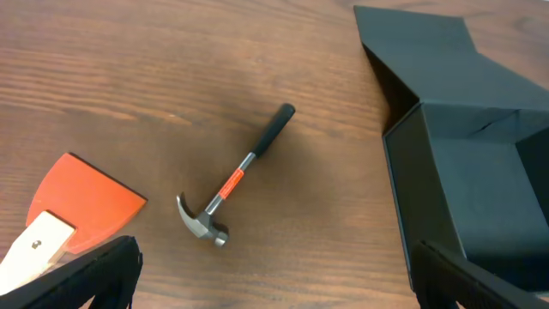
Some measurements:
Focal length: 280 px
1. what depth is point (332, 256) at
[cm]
28.6
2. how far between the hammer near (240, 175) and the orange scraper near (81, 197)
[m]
0.152
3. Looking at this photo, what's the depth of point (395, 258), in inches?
11.6
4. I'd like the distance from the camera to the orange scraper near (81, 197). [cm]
26.3
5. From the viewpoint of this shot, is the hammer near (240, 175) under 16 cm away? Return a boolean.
False
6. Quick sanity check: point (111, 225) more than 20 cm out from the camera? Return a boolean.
True
